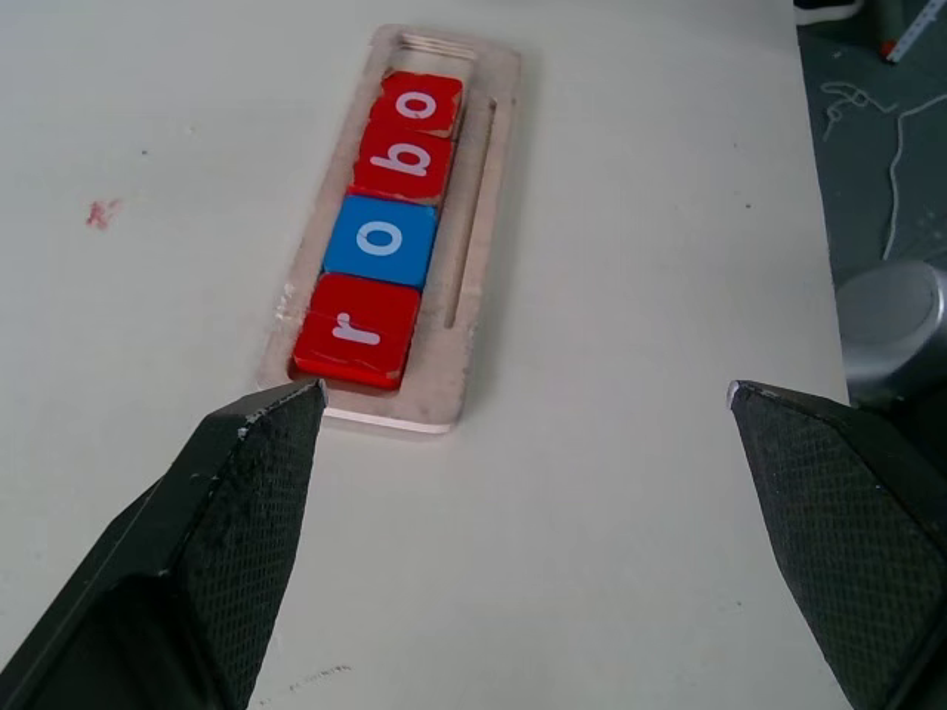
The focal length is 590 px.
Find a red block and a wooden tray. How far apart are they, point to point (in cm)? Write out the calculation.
Red block: pixel (357, 332), depth ~ 16.8 cm
Wooden tray: pixel (425, 406), depth ~ 16.6 cm
Offset across the image ~ 2.9 cm
Depth offset = 16.8 - 16.6 = 0.2 cm
Distance = sqrt(offset across the image**2 + depth offset**2) = sqrt(2.9**2 + 0.2**2) = 2.9 cm
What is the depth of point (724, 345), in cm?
18.8
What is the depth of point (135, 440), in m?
0.155
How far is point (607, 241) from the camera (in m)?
0.203
